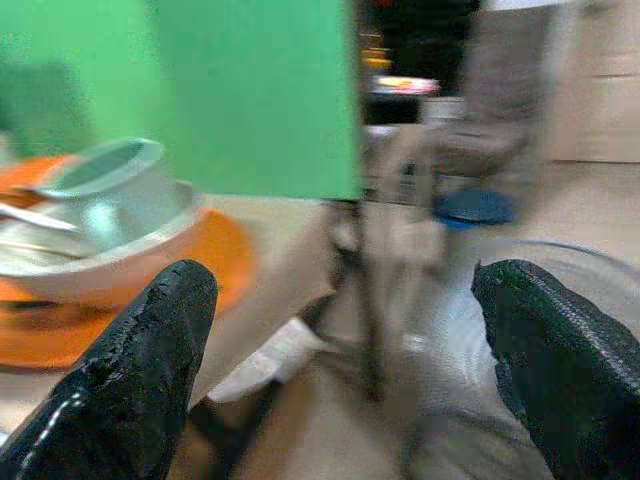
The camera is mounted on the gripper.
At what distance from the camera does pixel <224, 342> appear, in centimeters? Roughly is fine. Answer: ~29 centimeters
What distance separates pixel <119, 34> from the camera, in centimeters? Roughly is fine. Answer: ~46 centimeters
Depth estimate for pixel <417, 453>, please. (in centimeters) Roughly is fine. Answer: ~82 centimeters
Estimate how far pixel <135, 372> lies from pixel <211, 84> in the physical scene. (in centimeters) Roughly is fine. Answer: ~43 centimeters
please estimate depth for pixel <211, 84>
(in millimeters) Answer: ~439 millimeters
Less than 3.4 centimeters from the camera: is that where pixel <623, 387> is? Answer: Nope
